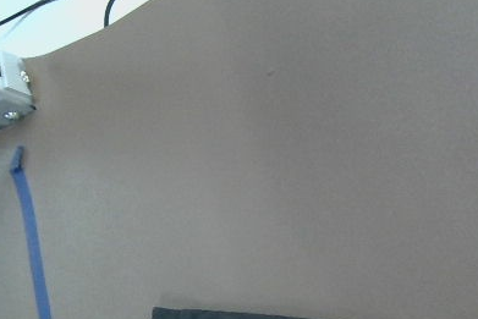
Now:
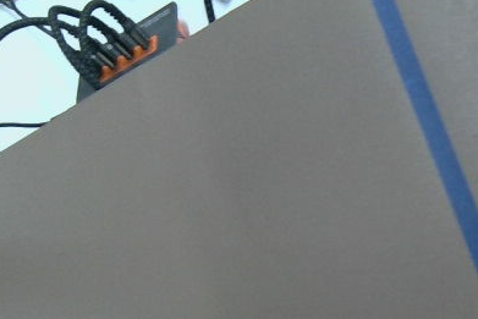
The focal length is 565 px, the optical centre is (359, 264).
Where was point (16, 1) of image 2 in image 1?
out of view
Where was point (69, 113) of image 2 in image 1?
out of view
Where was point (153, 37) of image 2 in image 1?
out of view
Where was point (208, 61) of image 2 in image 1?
out of view
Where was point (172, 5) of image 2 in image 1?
out of view
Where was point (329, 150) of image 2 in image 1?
out of view
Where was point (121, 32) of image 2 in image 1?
out of view
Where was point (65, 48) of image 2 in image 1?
out of view
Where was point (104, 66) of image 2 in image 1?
out of view
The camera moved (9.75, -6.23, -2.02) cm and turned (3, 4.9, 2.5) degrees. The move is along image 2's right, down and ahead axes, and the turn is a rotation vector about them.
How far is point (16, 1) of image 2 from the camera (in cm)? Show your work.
Same point in image 1: out of view, so can't triangulate
Depth by eye: about 50.7 cm
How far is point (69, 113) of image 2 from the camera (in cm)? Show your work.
Same point in image 1: out of view, so can't triangulate
Depth by eye: about 33.1 cm
